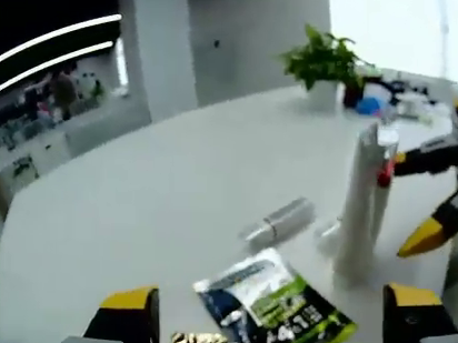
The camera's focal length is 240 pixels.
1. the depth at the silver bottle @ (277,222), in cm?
32.4 cm.
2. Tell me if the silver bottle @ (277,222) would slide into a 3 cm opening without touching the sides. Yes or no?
No.
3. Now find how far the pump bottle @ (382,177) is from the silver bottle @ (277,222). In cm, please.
15.9 cm.
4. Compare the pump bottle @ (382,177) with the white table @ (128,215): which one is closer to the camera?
The pump bottle.
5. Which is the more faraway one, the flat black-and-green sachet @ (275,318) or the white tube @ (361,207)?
The flat black-and-green sachet.
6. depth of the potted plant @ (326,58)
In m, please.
0.874 m.
